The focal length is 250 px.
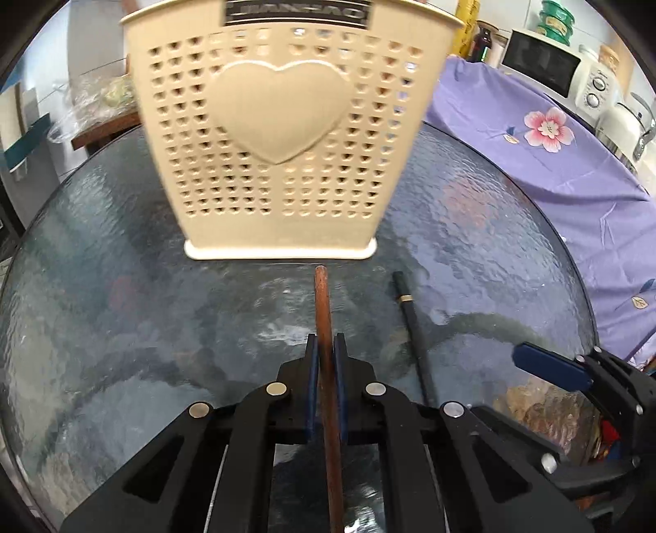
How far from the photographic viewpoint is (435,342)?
143 millimetres

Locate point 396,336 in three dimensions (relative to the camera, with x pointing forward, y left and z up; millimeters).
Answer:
(143, -41, -36)

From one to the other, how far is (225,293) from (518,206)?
377 millimetres

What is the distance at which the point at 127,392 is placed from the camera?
9.7 cm

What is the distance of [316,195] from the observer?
0.127m

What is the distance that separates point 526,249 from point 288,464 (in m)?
0.299

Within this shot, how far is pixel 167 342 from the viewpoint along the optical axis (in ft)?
0.397

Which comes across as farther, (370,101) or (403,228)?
(403,228)

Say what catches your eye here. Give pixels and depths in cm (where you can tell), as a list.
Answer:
- brown wooden chopstick [322, 304]
- black chopstick [412, 324]: 14.3 cm
- cream perforated utensil holder [279, 135]: 9.5 cm

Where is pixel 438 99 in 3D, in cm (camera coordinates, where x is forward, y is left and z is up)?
(49.4, -29.0, 46.2)

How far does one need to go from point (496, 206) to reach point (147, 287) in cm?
36.9

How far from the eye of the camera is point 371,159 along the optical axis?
0.110m

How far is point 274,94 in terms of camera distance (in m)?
0.078

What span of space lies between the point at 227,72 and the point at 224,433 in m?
0.128

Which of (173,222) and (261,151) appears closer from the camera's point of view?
(261,151)

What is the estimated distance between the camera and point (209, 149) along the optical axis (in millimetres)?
95

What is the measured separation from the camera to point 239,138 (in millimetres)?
93

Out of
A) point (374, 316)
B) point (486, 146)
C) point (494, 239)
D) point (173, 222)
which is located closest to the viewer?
point (374, 316)
